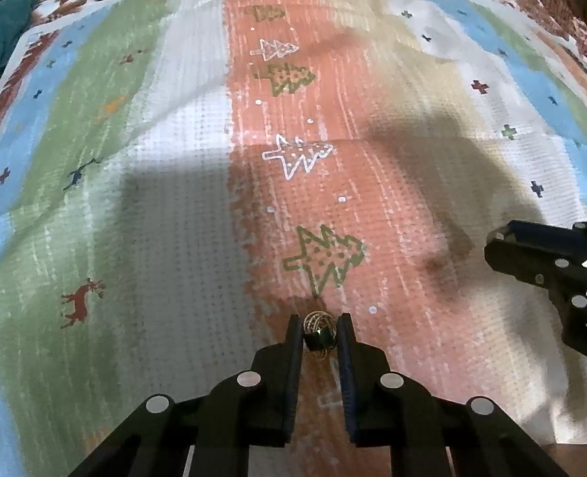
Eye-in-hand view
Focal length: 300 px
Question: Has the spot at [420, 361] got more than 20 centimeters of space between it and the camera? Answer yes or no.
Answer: no

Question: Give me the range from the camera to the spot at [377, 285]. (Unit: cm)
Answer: 14.5

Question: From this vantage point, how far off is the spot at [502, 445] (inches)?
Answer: 1.7

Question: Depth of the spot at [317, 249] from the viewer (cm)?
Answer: 15.2

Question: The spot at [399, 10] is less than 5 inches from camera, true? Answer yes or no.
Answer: no

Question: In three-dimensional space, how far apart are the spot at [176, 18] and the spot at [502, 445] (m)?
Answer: 0.408

